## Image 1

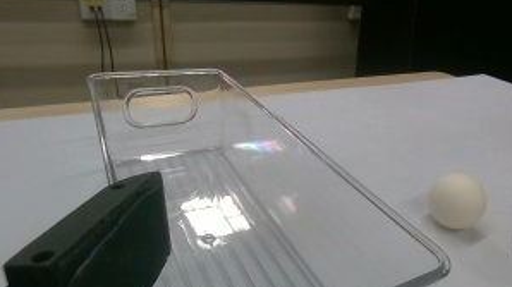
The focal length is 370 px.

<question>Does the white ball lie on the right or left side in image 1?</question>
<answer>Right.</answer>
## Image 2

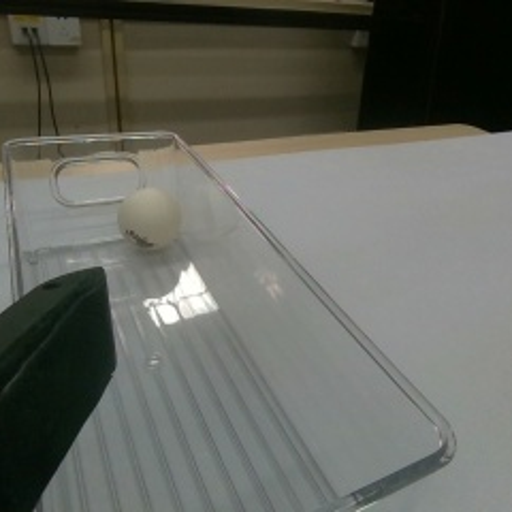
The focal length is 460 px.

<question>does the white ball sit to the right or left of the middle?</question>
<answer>Left.</answer>
